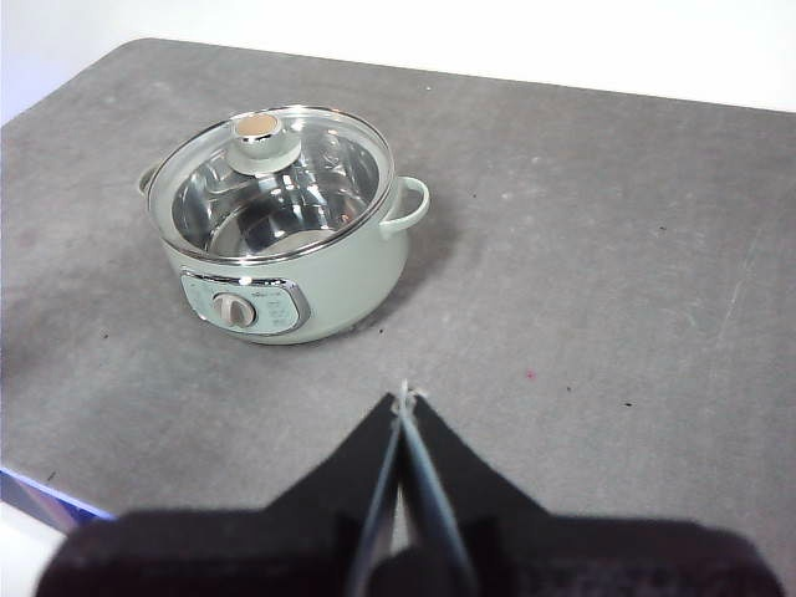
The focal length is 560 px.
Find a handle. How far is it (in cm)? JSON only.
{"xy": [388, 226], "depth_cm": 51.3}
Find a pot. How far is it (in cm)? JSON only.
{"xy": [277, 214], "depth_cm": 63.4}
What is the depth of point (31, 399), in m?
0.559
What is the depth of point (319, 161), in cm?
60.0
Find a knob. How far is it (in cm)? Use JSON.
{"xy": [236, 311], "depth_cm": 49.9}
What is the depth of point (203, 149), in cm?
57.4
